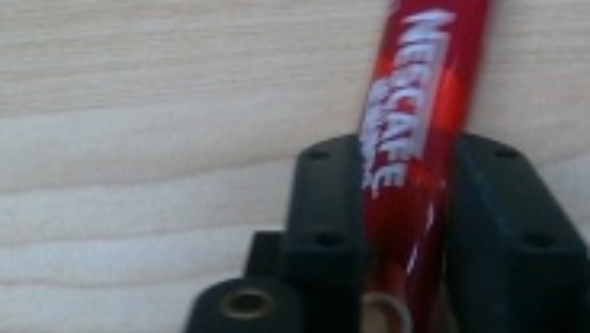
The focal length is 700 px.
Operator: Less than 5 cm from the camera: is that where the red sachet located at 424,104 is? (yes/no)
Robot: No
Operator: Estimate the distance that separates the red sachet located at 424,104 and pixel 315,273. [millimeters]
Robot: 48
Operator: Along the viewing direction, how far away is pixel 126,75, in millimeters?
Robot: 156
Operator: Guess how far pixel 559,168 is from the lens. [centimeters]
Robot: 12.7
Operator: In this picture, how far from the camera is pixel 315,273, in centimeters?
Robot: 7.5
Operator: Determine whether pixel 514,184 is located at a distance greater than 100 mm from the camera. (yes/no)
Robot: No
